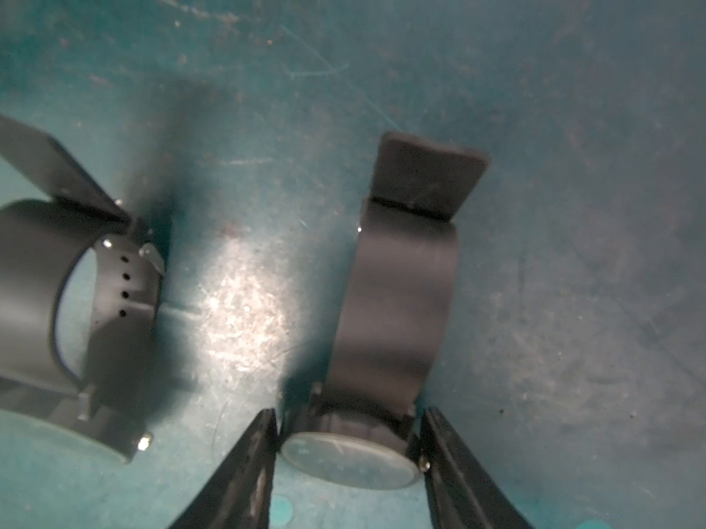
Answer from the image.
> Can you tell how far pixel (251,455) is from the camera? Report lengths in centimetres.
7.2
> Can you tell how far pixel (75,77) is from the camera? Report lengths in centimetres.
8.6
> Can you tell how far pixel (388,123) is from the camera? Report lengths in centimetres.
8.9
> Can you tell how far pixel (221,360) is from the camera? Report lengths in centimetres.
10.2
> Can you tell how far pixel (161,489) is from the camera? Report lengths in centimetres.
11.2
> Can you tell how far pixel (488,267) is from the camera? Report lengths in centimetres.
9.6
